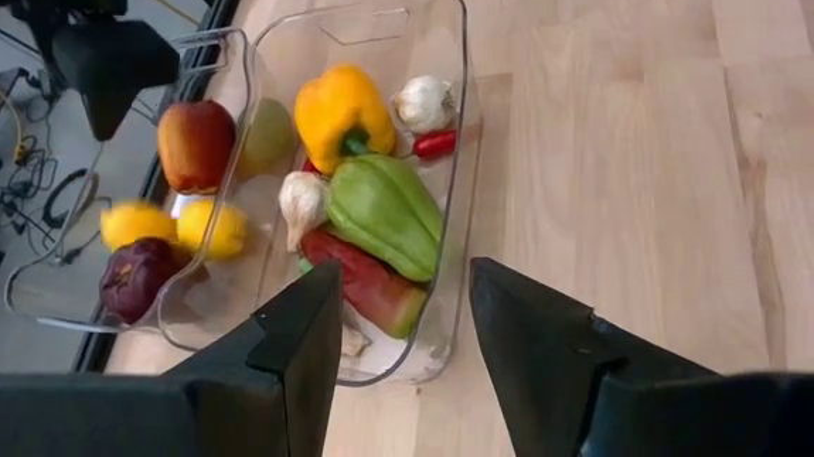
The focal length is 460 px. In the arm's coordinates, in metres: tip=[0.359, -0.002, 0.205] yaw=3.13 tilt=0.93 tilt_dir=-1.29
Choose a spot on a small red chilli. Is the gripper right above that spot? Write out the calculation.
Small red chilli: at (435, 145)
Going straight down, the gripper lands at: (508, 398)
Error right in the picture ≈ -0.026 m
Error up in the picture ≈ 0.189 m
Picture right, in the arm's axes = (cos(yaw), sin(yaw)) = (cos(3.13), sin(3.13)) = (-1.000, 0.012)
Picture up, in the arm's axes = (-sin(yaw), cos(yaw)) = (-0.012, -1.000)
Move = error right * picture right + error up * picture up = -0.026 * (-1.000, 0.012) + 0.189 * (-0.012, -1.000) = (0.024, -0.189) m
New position = tip + move = (0.359, -0.002) + (0.024, -0.189) = (0.383, -0.191) m
Length of the move = sqrt(0.024^2 + (-0.189)^2) = 0.191 m
Lined up (within 0.02 m)? 0.191 >= 0.02, so no
